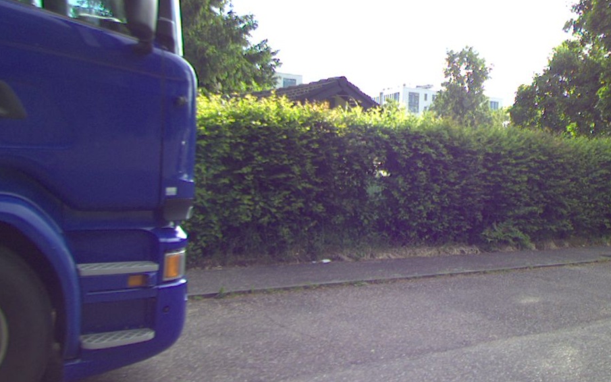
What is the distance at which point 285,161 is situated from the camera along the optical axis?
932 cm

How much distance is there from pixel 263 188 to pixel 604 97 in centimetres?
1525

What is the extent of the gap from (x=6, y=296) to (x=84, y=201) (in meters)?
0.62

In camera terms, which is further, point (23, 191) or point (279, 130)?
point (279, 130)

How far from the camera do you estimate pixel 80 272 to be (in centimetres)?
398

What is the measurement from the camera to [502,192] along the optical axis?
39.3ft

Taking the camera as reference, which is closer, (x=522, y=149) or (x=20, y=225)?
(x=20, y=225)

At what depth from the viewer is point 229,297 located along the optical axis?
7.20 m

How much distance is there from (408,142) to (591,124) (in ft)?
61.6

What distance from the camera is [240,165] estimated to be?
935cm

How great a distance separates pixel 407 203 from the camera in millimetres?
10929

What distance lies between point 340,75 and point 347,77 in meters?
0.18

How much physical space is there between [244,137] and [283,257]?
1692 mm

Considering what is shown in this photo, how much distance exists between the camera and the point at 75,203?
3.93m

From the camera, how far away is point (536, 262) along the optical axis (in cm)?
1027

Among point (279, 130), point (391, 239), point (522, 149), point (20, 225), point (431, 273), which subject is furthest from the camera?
point (522, 149)

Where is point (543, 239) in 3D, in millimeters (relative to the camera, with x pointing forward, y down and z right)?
(12675, 910, 4672)

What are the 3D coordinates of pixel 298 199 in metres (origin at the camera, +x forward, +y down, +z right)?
(9.63, 0.12, -0.07)

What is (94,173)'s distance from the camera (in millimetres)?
3971

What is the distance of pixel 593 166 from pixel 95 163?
12.1 m

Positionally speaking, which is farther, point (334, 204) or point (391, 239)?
point (391, 239)

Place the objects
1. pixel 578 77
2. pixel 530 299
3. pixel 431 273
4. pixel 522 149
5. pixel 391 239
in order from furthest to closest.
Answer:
pixel 578 77, pixel 522 149, pixel 391 239, pixel 431 273, pixel 530 299

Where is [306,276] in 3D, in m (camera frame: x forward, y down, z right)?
(8.29, 1.01, 0.03)
